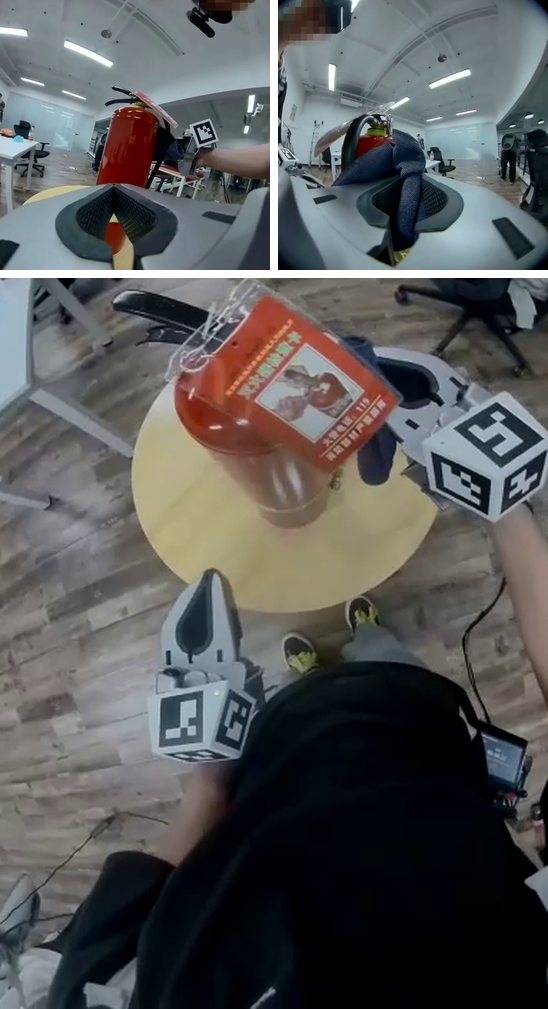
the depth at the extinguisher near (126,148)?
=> Approx. 0.7 ft.
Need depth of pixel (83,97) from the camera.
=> Approx. 14.4 ft.
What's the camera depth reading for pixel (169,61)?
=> Approx. 7.8 ft.
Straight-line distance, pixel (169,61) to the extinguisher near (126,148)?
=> Approx. 10.2 ft.
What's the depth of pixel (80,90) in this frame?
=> Approx. 16.3 ft.
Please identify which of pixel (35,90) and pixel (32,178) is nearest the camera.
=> Pixel (32,178).
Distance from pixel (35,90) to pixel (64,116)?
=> Approx. 7.6 ft.
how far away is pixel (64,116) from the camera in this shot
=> Approx. 15.5 ft.
